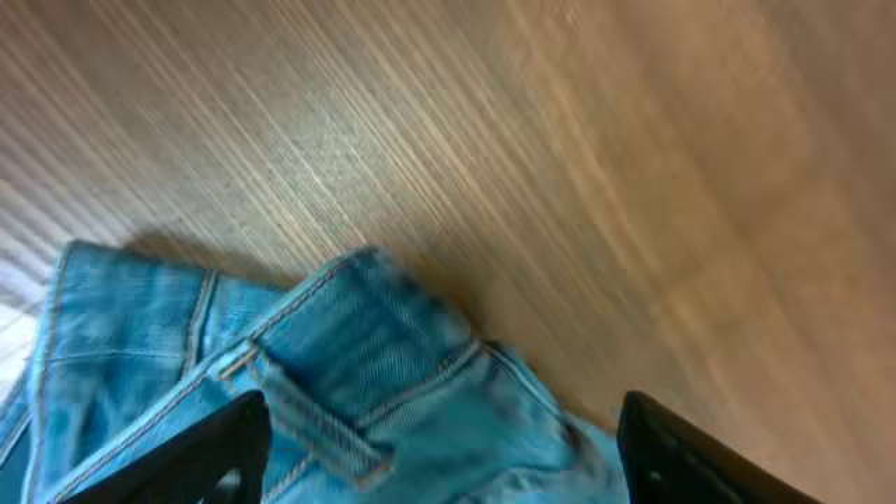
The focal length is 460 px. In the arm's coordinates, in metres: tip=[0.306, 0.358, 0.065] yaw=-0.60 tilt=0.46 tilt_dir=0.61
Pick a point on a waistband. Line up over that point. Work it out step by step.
Waistband: at (350, 378)
Spot straight below the gripper: (415, 344)
Offset right in the picture ~ -0.022 m
Offset up in the picture ~ -0.012 m
Picture right, in the arm's axes = (cos(yaw), sin(yaw)) = (cos(-0.60), sin(-0.60)) = (0.825, -0.565)
Picture up, in the arm's axes = (-sin(yaw), cos(yaw)) = (0.565, 0.825)
Move = offset right * picture right + offset up * picture up = -0.022 * (0.825, -0.565) + (-0.012) * (0.565, 0.825) = (-0.025, 0.003) m
New position = tip + move = (0.306, 0.358) + (-0.025, 0.003) = (0.281, 0.361) m
Length of the move = sqrt((-0.025)**2 + 0.003**2) = 0.025 m
Lined up already (within 0.02 m)? 0.025 >= 0.02, so no
